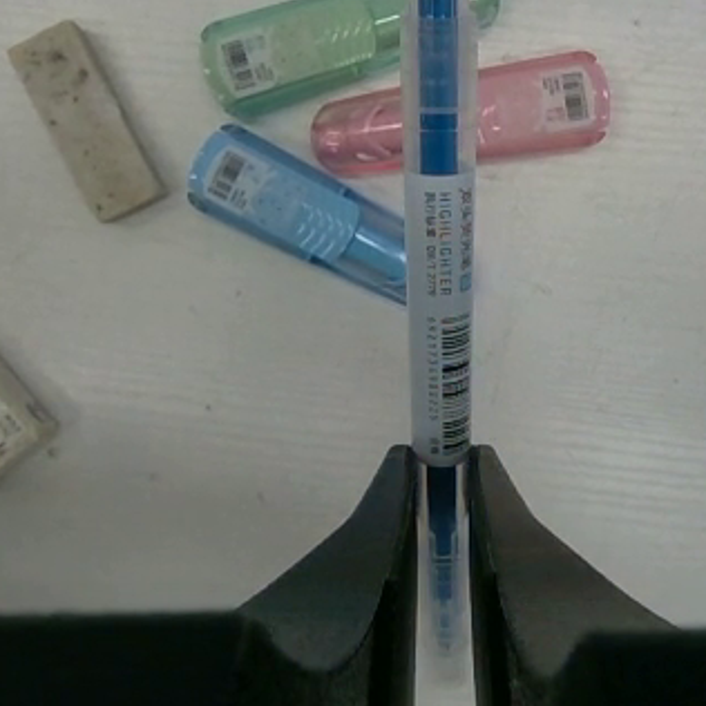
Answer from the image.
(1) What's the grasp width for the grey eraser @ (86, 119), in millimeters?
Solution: Roughly 22 mm.
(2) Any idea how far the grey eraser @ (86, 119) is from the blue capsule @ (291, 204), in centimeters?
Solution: Roughly 6.2 cm.
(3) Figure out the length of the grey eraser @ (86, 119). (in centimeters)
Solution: Roughly 5.6 cm.
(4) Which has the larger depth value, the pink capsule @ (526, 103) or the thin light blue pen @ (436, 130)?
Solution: The pink capsule.
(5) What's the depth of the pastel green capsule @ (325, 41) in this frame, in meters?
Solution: Roughly 0.243 m.
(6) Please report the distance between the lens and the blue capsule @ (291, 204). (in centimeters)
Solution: Roughly 24.8 cm.
